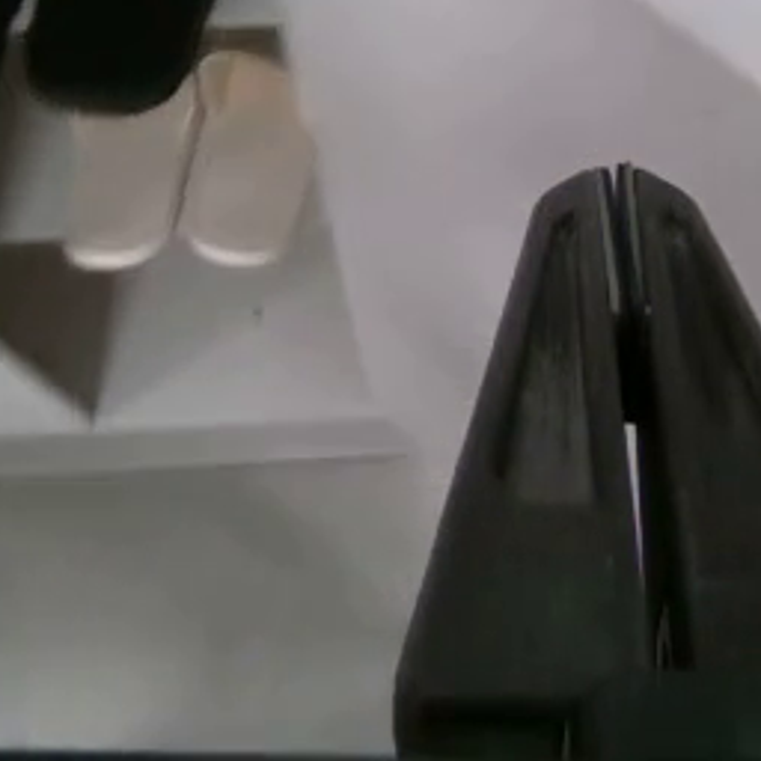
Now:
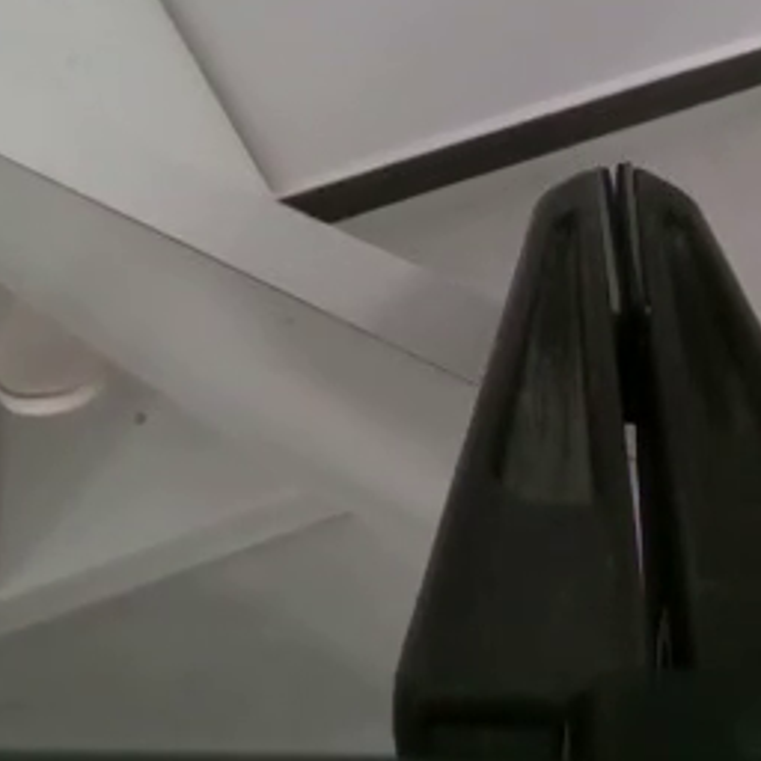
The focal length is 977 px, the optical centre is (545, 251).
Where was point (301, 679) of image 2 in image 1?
[318, 588]
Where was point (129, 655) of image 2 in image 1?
[175, 520]
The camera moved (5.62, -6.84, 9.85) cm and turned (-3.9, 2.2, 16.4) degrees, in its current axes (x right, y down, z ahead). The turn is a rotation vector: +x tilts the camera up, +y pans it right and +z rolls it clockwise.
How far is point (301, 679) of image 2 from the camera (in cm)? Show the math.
Same point in image 1: (318, 588)
Lens distortion: small
With the camera's turn undone = (318, 588) rotated by (3.9, -2.2, -16.4) degrees = (378, 573)
Parallax in y = 573 − 679 = -106 px
Pixels from centre = 573 − 251 = 322 px
Depth = (focal length × move down − pixels from centre × move ahead) ÷ parallax = (977 × (-6.84) − 322 × 9.85) ÷ (-106) = (-6682.68 − 3171.7) ÷ (-106) = -9854.38 ÷ (-106) = 93.0 cm
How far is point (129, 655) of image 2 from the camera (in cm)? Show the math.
Same point in image 1: (175, 520)
Lens distortion: small
With the camera's turn undone = (175, 520) rotated by (3.9, -2.2, -16.4) degrees = (221, 551)
Parallax in y = 551 − 655 = -104 px
Pixels from centre = 551 − 251 = 300 px
Depth = (focal length × move down − pixels from centre × move ahead) ÷ parallax = (977 × (-6.84) − 300 × 9.85) ÷ (-104) = (-6682.68 − 2955) ÷ (-104) = -9637.68 ÷ (-104) = 92.7 cm
